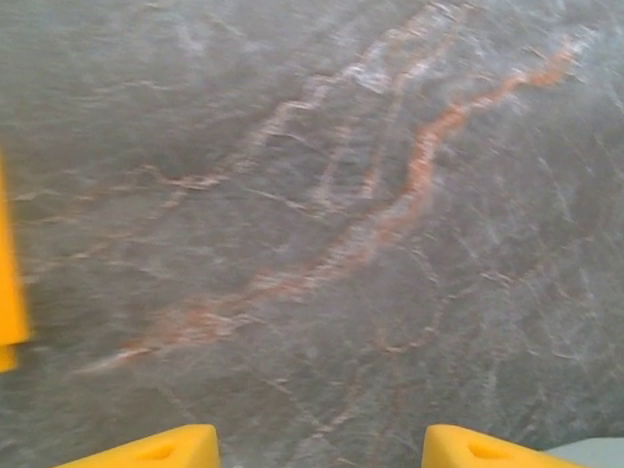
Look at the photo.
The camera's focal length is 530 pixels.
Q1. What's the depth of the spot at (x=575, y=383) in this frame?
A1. 158 millimetres.

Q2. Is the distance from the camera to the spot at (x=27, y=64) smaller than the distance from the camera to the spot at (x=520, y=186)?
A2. Yes.

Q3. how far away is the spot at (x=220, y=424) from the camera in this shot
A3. 116 millimetres.

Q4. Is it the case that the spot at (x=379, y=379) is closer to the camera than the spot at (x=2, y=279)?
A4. No.

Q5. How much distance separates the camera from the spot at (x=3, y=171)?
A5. 107 millimetres.

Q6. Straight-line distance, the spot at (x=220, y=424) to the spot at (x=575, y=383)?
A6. 110 millimetres.

